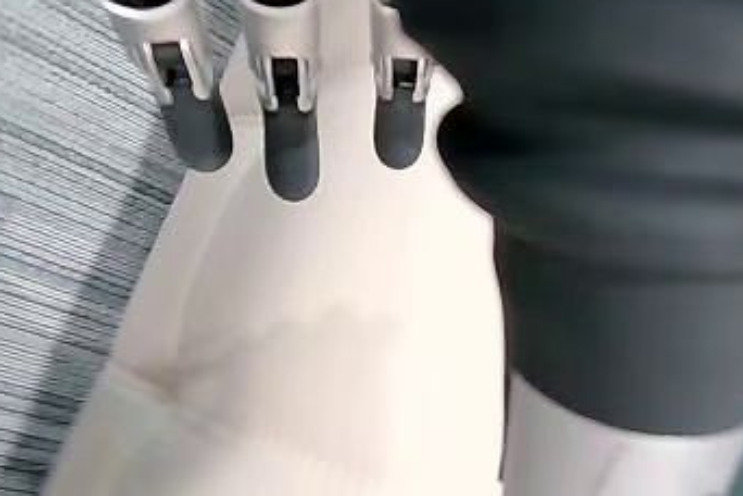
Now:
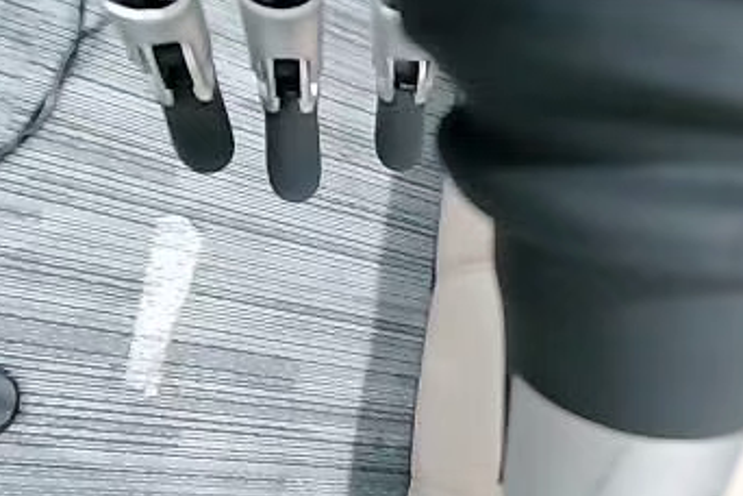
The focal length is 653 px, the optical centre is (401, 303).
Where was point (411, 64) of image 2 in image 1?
on the gripper
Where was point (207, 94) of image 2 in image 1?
on the gripper
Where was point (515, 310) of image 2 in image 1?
on the gripper
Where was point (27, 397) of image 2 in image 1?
out of view
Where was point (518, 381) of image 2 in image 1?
on the gripper
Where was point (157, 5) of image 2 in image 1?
on the gripper
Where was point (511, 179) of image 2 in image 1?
on the gripper
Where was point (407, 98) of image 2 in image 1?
on the gripper
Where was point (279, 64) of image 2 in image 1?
on the gripper
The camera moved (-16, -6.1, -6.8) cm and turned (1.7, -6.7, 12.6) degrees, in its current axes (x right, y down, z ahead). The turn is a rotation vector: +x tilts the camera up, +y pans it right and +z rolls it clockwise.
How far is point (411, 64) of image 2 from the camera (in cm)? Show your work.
Match in image 1: it moves with the camera, so can't triangulate
Estimated depth ≈ 14.5 cm
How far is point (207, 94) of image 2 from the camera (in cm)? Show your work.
Match in image 1: it moves with the camera, so can't triangulate
Estimated depth ≈ 15.4 cm
